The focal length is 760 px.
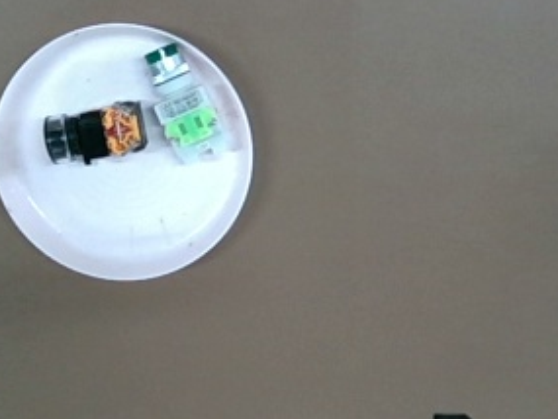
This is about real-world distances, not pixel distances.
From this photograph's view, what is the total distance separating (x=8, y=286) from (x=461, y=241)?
1.119 ft

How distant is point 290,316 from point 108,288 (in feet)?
0.456

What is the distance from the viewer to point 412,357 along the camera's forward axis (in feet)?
1.953

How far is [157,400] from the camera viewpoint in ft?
1.967

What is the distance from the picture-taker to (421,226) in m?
0.569

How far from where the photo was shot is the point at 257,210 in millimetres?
563

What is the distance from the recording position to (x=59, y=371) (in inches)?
23.28

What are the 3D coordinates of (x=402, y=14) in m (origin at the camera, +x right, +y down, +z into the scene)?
(0.087, -0.138, 0.529)

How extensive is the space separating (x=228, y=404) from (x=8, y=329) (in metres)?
0.178

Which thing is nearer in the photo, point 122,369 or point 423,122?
point 423,122

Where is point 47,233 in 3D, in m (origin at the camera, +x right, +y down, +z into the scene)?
(-0.169, 0.017, 0.555)

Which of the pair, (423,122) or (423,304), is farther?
(423,304)

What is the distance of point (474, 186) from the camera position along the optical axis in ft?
1.845

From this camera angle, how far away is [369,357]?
595 mm

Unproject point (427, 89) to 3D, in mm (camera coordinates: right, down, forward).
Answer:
(107, -87, 543)

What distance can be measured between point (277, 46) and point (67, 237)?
20.9 centimetres

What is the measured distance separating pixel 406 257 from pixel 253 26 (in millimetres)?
205

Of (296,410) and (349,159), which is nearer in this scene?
(349,159)

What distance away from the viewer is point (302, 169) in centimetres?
55.6

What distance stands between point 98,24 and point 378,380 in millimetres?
339

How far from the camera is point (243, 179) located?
1.789ft
